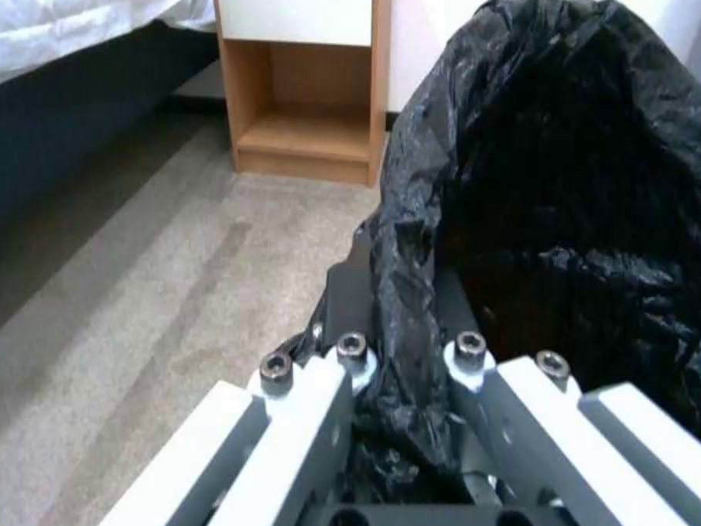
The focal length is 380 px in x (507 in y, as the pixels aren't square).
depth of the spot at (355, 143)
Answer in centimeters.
103.1 cm, roughly.
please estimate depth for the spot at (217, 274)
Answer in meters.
0.777 m or so.
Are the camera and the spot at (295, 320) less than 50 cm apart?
No.
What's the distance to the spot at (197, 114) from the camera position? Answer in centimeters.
Estimated at 134.8 cm.
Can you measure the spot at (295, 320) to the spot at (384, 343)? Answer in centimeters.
Around 60.7 cm.
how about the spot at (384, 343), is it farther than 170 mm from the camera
No.
